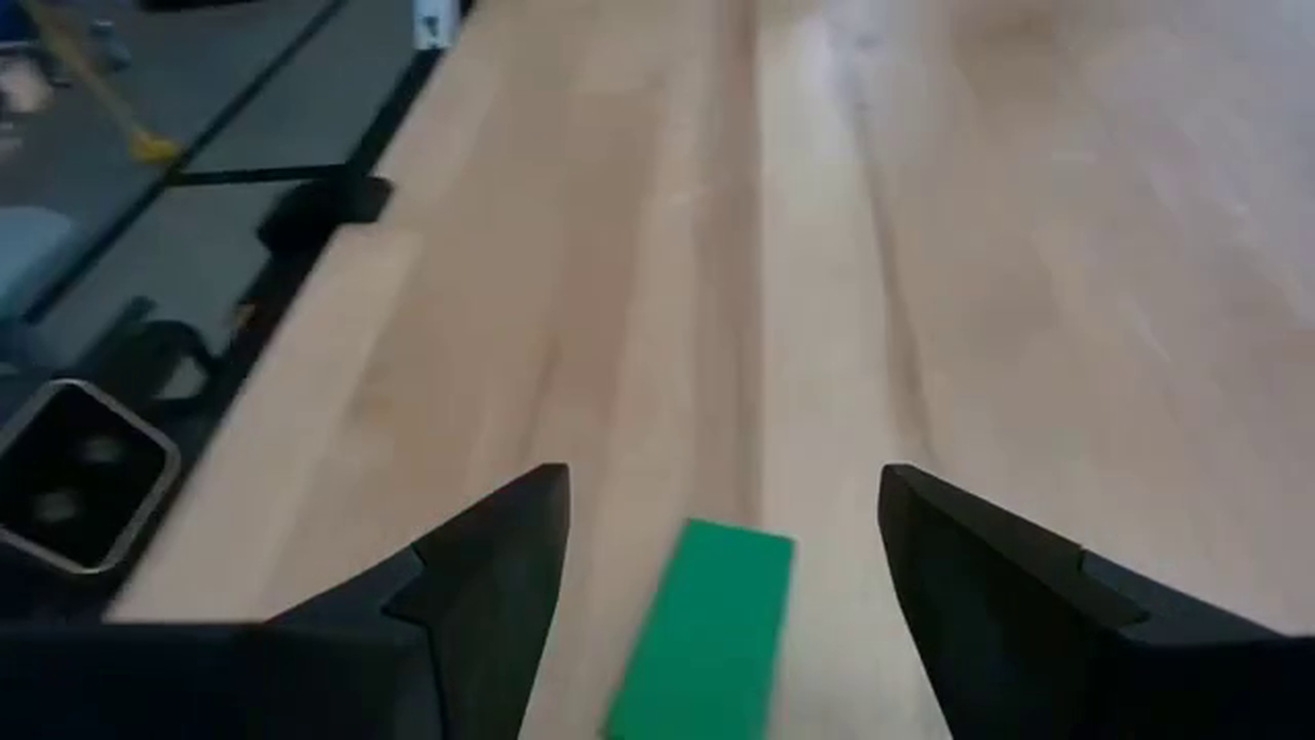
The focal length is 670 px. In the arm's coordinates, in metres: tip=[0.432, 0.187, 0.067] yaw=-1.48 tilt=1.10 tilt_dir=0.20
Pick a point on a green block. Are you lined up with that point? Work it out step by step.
Green block: pixel (695, 687)
Where the gripper would land if lowered straight down: (759, 621)
Gap right in the image ≈ -0.014 m
Gap up in the image ≈ -0.016 m
Image right, in the arm's axes = (cos(yaw), sin(yaw)) = (cos(-1.48), sin(-1.48)) = (0.091, -0.996)
Image up, in the arm's axes = (-sin(yaw), cos(yaw)) = (0.996, 0.091)
Move = gap right · image right + gap up · image up = -0.014 · (0.091, -0.996) + (-0.016) · (0.996, 0.091) = (-0.017, 0.012) m
New position = tip + move = (0.432, 0.187) + (-0.017, 0.012) = (0.415, 0.199) m
Length of the move = √((-0.017)² + 0.012²) = 0.021 m
Lined up (within 0.02 m)? 0.021 ≥ 0.02, so no
